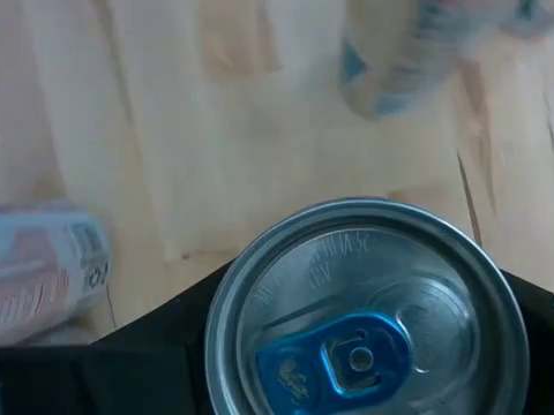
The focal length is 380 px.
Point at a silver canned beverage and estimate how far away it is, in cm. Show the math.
Position in the image: (365, 321)
Edge pixels: (211, 307), (516, 306)
Apparent size = sqrt((516 - 211)**2 + (307 - 306)**2) = 305 px
True size ~ 5.8 cm
Distance from the camera = focal length * true size / apparent size = 380 * 5.8 / 305 = 7.2 cm
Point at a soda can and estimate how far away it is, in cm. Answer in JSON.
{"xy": [34, 247], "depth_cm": 14.8}
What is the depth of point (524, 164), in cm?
21.1
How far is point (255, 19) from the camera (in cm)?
20.7
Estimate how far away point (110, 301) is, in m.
0.208
